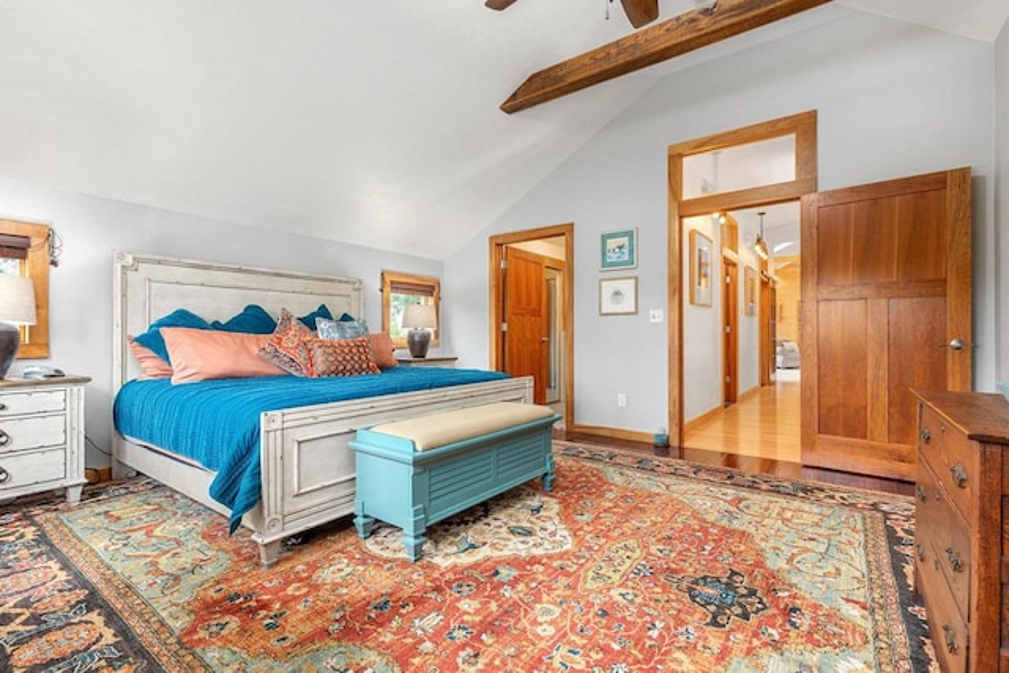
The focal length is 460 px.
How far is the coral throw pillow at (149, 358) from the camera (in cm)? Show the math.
Edges: (128, 345), (171, 377)
Physical size ≈ 35.2 cm
Apparent size = √((171 − 128)² + (377 − 345)²) = 54 px
Distance from the camera = focal length × physical size / apparent size = 460 × 35.2 / 54 = 299.9 cm
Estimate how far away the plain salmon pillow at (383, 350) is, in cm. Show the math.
Edges: (377, 332), (389, 368)
Physical size ≈ 30.3 cm
Apparent size = √((389 − 377)² + (368 − 332)²) = 38 px
Distance from the camera = focal length × physical size / apparent size = 460 × 30.3 / 38 = 366.8 cm
